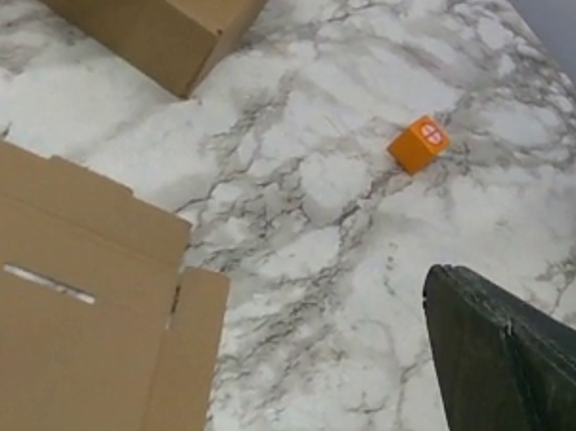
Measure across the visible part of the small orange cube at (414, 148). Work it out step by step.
Physical size ≈ 3.9 cm
Edges: (399, 164), (437, 126)
Size in the image = √((437 - 399)² + (164 - 126)²) = 54 px
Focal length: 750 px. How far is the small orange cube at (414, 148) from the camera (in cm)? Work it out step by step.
Distance = focal length × physical size / size in the image = 750 × 3.9 / 54 = 54.2 cm
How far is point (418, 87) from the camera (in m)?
0.63
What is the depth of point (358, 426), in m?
0.42
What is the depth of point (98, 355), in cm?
37.2
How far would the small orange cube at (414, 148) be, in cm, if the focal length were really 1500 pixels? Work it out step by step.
Distance = focal length × physical size / size in the image = 1500 × 3.9 / 54 = 108.3 cm
